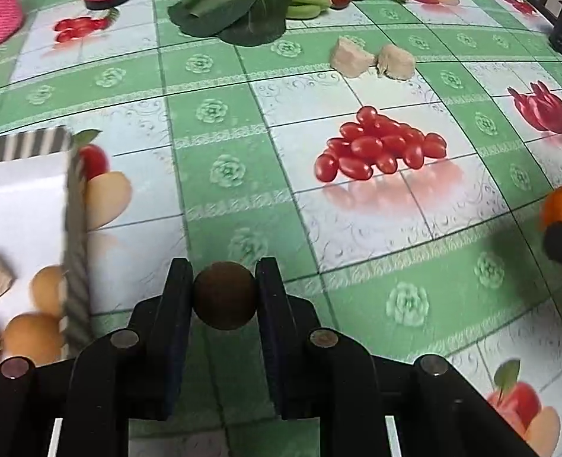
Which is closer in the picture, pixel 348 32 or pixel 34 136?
pixel 34 136

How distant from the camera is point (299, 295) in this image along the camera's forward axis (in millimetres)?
170

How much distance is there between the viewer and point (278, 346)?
3.34 inches

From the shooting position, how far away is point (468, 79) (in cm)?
26.2

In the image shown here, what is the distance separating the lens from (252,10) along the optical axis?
249 mm

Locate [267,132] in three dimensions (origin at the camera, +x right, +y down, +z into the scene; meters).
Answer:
(-0.008, -0.058, 0.215)

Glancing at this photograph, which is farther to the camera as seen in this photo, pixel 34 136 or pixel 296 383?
pixel 34 136

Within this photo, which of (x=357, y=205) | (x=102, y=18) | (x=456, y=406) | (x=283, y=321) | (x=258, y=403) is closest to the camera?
(x=456, y=406)

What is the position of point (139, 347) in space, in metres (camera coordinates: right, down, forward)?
(-0.031, 0.028, 0.077)

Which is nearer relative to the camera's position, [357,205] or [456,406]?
[456,406]

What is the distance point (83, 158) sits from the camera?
195 mm

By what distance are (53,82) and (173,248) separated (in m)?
0.178

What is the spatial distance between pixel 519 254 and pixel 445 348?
7.9 cm

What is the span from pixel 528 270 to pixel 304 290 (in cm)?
13.9

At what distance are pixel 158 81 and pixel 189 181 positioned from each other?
0.092m

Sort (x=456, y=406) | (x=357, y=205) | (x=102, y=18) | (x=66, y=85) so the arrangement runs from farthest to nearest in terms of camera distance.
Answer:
(x=102, y=18) → (x=66, y=85) → (x=357, y=205) → (x=456, y=406)

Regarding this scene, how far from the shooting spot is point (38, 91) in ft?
0.724

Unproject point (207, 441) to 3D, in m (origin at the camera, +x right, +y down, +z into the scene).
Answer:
(-0.026, 0.091, 0.133)

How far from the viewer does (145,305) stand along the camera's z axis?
97 mm

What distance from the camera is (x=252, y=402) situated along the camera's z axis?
14.4 cm

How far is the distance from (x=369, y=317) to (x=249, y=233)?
0.236ft

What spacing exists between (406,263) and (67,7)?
1.304ft

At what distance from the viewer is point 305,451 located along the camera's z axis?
0.134m
